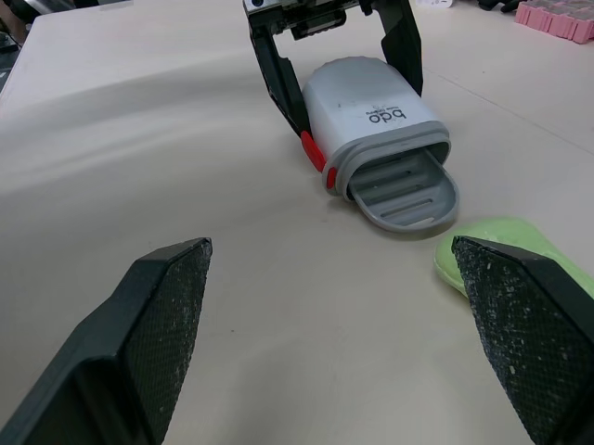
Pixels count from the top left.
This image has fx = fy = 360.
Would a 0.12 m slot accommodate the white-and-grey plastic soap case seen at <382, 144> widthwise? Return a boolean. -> true
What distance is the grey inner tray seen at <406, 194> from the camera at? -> It's 7.8 in away.
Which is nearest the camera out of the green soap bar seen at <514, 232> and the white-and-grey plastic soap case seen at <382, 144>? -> The closer one is the green soap bar.
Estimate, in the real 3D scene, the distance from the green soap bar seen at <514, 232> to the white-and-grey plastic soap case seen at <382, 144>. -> My estimate is 2.8 in.
